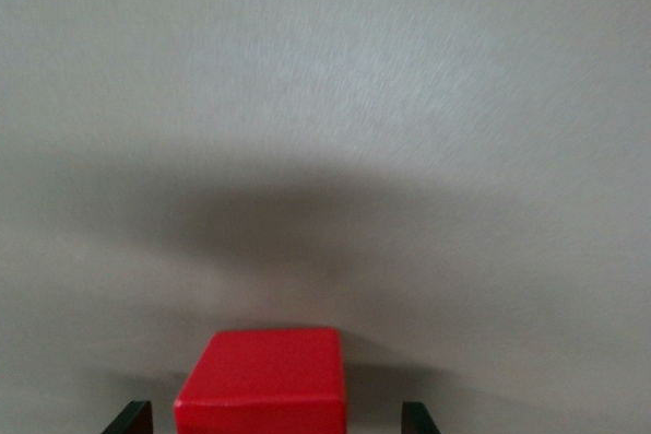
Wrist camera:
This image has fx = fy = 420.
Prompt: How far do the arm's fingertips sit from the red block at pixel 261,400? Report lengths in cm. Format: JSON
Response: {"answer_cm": 5}

